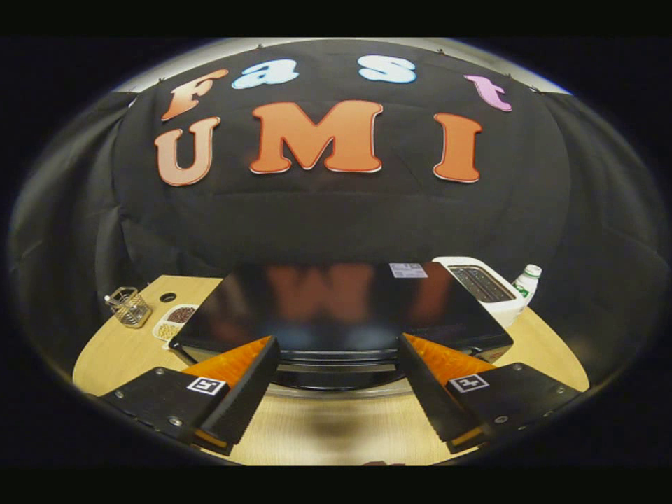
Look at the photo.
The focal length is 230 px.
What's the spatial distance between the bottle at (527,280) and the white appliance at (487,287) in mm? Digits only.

127

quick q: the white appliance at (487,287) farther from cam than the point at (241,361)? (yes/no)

Yes

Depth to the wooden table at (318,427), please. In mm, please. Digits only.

220

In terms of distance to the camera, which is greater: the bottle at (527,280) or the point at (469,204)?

point at (469,204)

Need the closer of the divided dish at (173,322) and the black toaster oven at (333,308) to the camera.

black toaster oven

